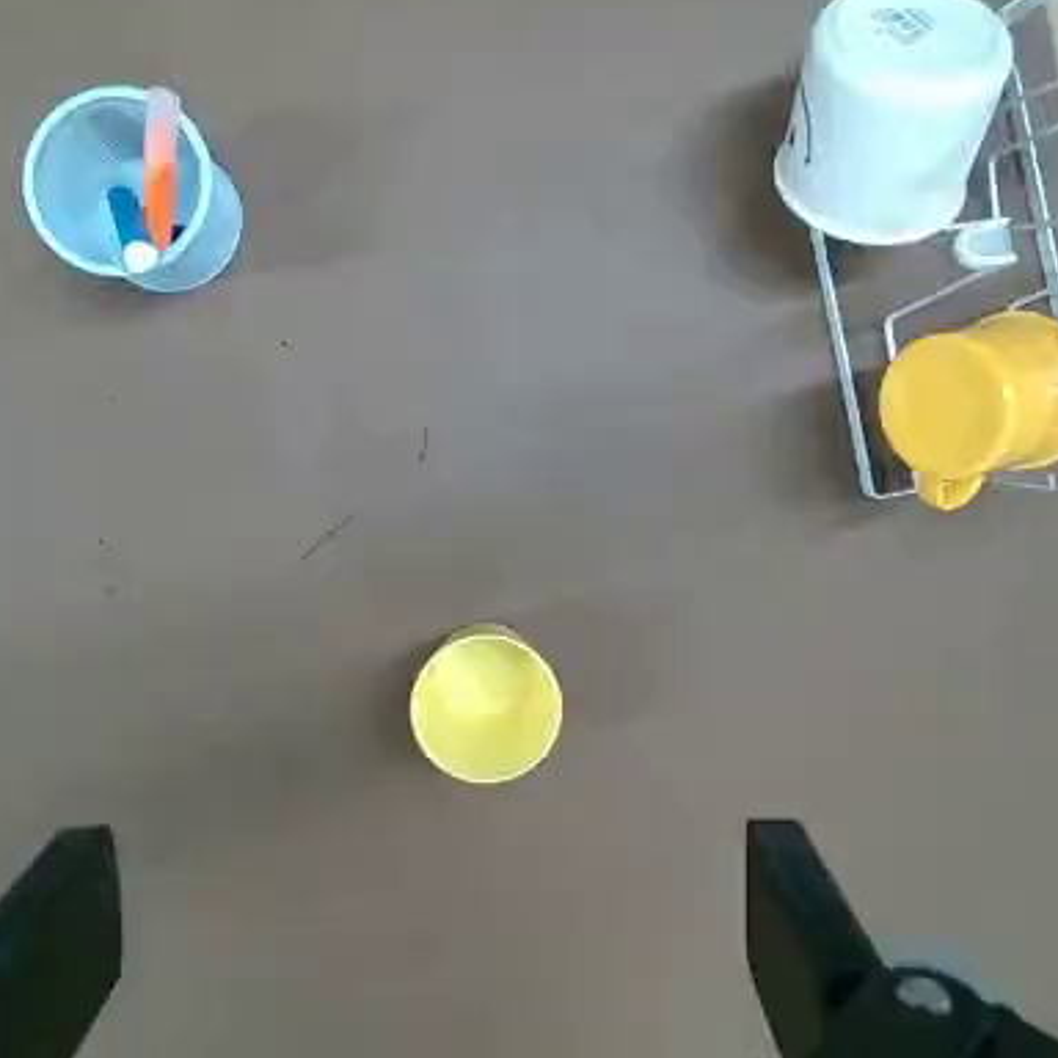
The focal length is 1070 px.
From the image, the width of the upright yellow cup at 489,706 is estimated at 8.3 cm.
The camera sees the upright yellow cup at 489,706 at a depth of 60.9 cm.
